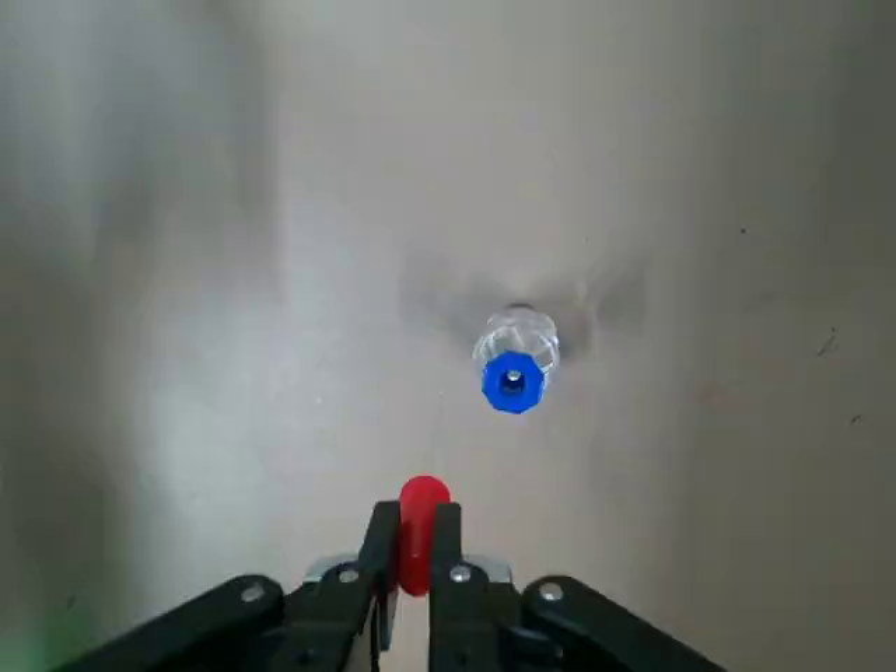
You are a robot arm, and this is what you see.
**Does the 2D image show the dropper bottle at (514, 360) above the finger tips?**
yes

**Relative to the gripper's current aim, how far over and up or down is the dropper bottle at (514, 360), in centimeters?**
4.4 centimeters right, 2.5 centimeters up

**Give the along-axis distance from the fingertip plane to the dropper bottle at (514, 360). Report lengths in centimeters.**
15.2 centimeters

